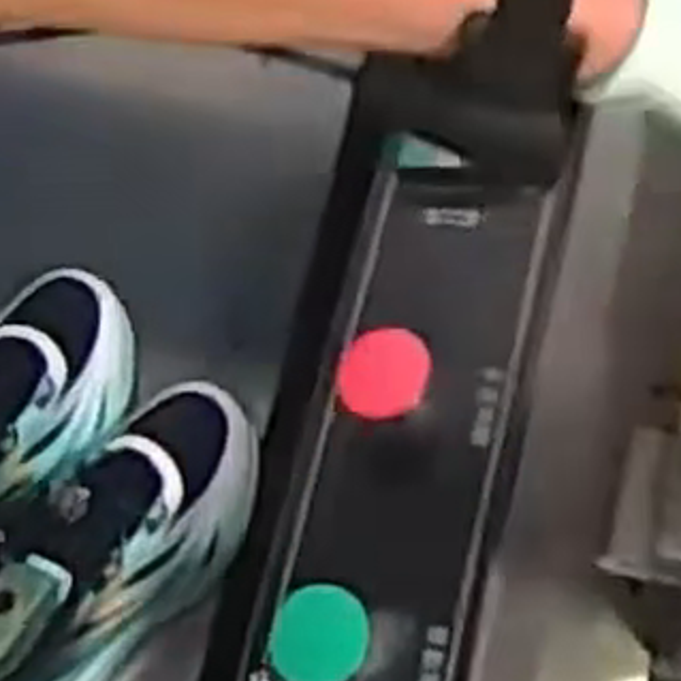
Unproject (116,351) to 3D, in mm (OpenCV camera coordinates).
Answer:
(-126, 6, 880)

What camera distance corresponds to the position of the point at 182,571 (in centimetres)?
81.8

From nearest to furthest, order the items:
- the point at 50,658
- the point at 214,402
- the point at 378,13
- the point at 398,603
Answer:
the point at 378,13
the point at 398,603
the point at 50,658
the point at 214,402

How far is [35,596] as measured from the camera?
2.493 feet

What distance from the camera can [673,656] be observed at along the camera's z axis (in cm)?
60.0

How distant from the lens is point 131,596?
80.1cm

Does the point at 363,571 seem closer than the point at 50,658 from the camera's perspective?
Yes

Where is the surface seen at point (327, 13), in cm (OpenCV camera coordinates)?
(-0.3, -9.2, 43.5)

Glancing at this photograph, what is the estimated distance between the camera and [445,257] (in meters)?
0.706

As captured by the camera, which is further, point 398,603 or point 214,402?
point 214,402

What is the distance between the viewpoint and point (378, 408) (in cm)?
65.7

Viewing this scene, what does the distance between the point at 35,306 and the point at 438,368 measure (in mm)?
291

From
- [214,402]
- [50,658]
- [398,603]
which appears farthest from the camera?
[214,402]

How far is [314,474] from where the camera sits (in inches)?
25.61

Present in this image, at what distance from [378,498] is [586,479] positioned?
0.274 ft

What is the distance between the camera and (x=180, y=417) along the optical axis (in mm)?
849

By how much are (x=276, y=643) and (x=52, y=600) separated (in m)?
0.178

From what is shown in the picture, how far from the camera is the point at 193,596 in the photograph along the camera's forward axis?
0.838 metres

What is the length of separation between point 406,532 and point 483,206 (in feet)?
0.515

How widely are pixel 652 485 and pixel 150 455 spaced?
0.359 m

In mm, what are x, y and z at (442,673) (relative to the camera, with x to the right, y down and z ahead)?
(39, 127, 621)

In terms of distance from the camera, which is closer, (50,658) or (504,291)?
(504,291)

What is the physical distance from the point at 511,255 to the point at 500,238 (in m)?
0.011
